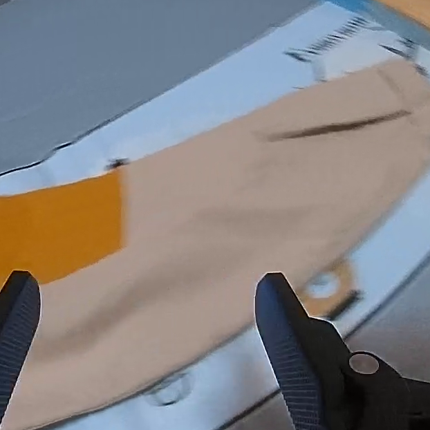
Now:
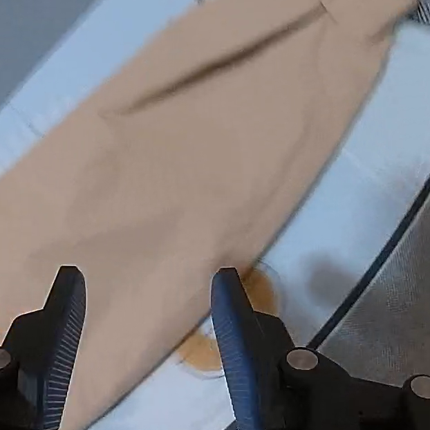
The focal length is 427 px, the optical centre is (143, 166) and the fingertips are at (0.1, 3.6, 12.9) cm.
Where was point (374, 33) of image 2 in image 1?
out of view
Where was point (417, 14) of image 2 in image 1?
out of view
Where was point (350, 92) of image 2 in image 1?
[415, 167]
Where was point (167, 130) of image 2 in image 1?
[299, 158]
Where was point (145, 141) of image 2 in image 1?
[282, 162]
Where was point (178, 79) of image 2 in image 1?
[308, 128]
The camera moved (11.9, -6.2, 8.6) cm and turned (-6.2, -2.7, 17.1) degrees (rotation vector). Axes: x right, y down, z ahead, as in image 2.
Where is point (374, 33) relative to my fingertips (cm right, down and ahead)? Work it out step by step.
In image 1: out of view, so can't triangulate
Depth ≈ 21.1 cm
Right of the camera ≈ 13.3 cm
Down from the camera ≈ -7.6 cm
Offset = (right, down, depth) - fingertips = (13.3, -7.6, 21.1) - (0.1, 3.6, 12.9) = (13.2, -11.2, 8.2) cm
Between the fingers? no
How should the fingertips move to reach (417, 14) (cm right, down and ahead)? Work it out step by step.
In image 1: out of view, so can't triangulate
Depth ≈ 20.8 cm
Right of the camera ≈ 16.7 cm
Down from the camera ≈ -9.2 cm
Offset = (right, down, depth) - fingertips = (16.7, -9.2, 20.8) - (0.1, 3.6, 12.9) = (16.6, -12.8, 7.9) cm
Between the fingers? no
